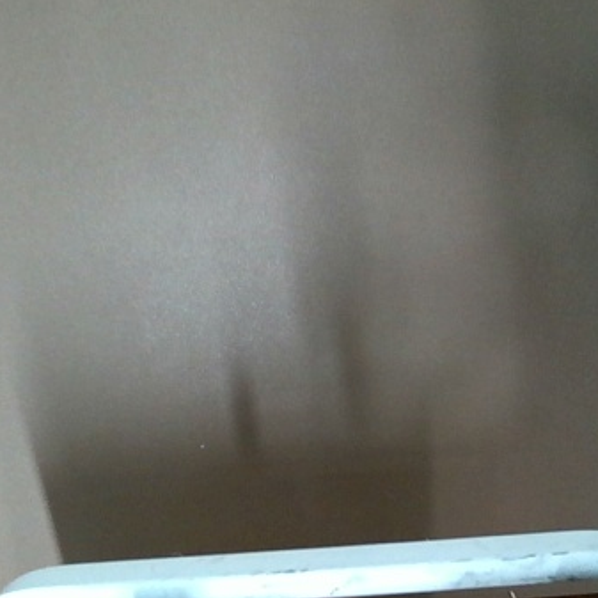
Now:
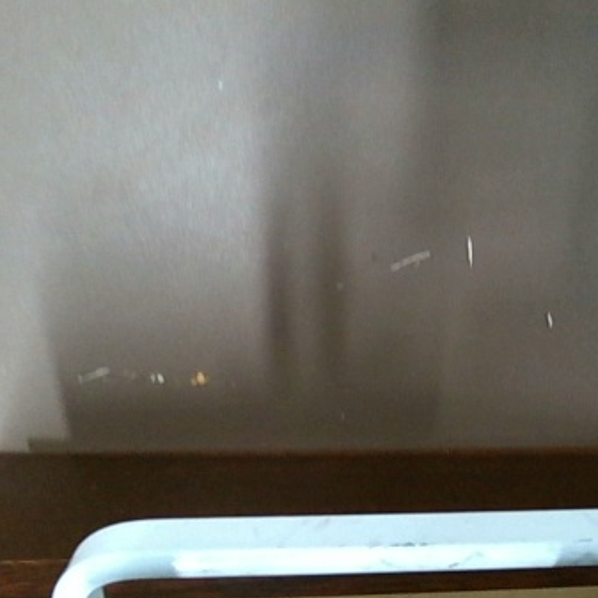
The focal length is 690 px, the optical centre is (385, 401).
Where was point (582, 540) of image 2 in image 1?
moved
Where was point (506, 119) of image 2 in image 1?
[444, 446]
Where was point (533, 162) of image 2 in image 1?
[474, 475]
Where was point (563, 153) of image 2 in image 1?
[499, 466]
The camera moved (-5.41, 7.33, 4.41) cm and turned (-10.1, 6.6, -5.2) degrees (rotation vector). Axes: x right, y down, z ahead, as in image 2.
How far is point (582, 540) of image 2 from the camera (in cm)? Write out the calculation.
Match in image 1: it moved, so can't triangulate
Depth ≈ 15.3 cm
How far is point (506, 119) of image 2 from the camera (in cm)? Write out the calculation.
Match in image 1: (444, 446)
Lens distortion: small
With the camera's turn undone = (444, 446) rotated by (10.1, -6.6, 5.2) degrees = (366, 326)
Parallax in y = 326 - 119 = 207 px
Pixels from centre = 326 - 401 = -75 px
Depth = (focal length × move down - pixels from centre × move ahead) / parallax = (690 × 7.33 - (-75) × 4.41) / 207 = (5057.7 - (-330.75)) / 207 = 5388.45 / 207 = 26.0 cm
